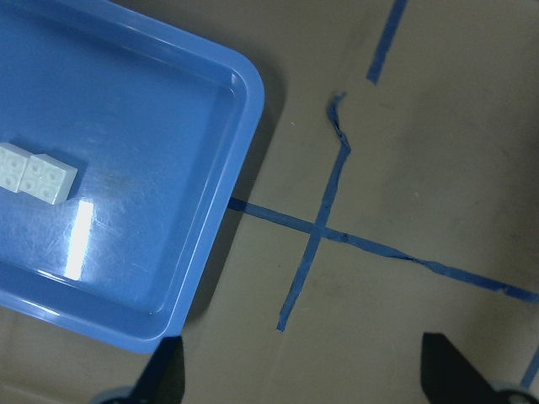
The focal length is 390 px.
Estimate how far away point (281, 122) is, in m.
0.332
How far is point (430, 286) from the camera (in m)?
0.355
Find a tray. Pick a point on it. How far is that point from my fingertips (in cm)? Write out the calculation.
Where the fingertips would meet: pixel (300, 345), depth ≈ 16.0 cm
Tray: pixel (126, 97), depth ≈ 33.0 cm
Ahead = object depth − fingertip depth = 33.0 − 16.0 = 17.0 cm
Right of the fingertips ≈ -13.6 cm
Down from the fingertips ≈ -14.7 cm
Distance = √(ahead² + right² + down²) = √(17.0² + (-13.6)² + (-14.7)²) = 26.3 cm
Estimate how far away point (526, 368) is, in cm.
36.7
